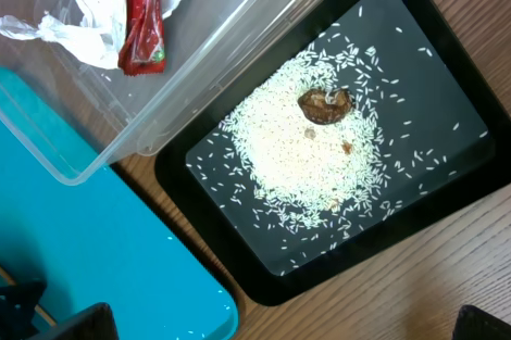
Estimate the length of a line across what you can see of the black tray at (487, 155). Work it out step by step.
True span ≈ 28.4 cm
Opposite edges: (201, 234), (468, 57)
Span in the image = √((468 - 201)² + (234 - 57)²) = 320 px
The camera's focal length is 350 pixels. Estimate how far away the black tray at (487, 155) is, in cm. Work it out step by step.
Depth = focal length × true span / span in the image = 350 × 28.4 / 320 = 31.1 cm
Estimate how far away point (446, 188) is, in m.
0.30
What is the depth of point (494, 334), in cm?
7.7
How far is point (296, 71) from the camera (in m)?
0.31
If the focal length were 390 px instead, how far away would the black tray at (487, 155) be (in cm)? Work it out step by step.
Depth = focal length × true span / span in the image = 390 × 28.4 / 320 = 34.6 cm
